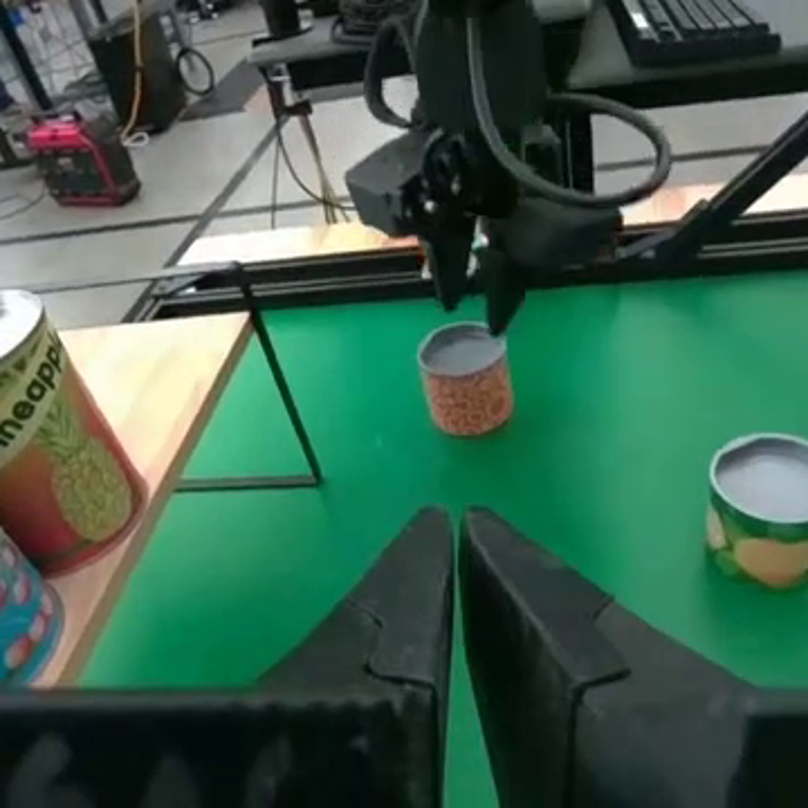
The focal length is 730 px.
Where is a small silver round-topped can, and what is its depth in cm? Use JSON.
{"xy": [777, 479], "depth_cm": 38.2}
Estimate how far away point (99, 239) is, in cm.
314.9
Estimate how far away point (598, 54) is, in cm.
94.5
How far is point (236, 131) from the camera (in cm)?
388.7
